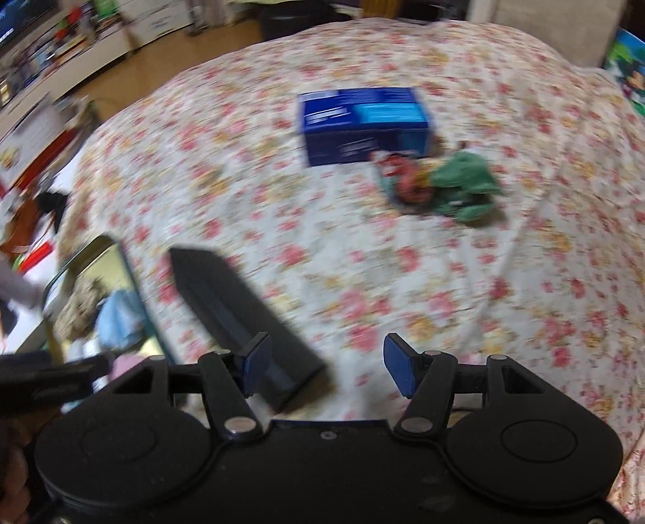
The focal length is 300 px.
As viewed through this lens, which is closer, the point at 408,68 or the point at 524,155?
the point at 524,155

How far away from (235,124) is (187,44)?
1.97 meters

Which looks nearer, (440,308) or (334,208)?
(440,308)

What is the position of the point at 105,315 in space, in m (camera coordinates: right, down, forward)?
(-0.294, 0.065, 0.310)

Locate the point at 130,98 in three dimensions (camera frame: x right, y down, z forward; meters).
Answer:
(-1.132, -0.945, 1.219)

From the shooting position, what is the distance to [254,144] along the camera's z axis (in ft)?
1.20

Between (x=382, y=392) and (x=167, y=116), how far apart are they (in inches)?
21.18

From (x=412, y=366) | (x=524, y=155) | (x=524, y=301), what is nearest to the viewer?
(x=412, y=366)

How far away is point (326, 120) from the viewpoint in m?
0.30

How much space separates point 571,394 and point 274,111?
52.2cm

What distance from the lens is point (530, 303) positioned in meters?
0.25

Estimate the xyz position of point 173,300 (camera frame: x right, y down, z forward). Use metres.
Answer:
(-0.167, 0.037, 0.289)

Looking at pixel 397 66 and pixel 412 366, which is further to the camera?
pixel 397 66

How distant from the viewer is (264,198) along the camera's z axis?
0.33 meters

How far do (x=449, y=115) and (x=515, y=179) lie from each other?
0.471ft

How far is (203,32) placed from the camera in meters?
1.61

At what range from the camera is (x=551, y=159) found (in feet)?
1.17

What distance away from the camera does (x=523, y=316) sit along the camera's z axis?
0.24 m

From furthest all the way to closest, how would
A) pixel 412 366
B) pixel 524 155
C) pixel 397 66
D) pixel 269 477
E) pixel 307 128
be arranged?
pixel 397 66 → pixel 524 155 → pixel 307 128 → pixel 412 366 → pixel 269 477

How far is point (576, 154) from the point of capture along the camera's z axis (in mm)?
370

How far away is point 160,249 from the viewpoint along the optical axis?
31.3 centimetres

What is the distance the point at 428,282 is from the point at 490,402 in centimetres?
21.4

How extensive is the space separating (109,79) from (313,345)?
239.2 cm
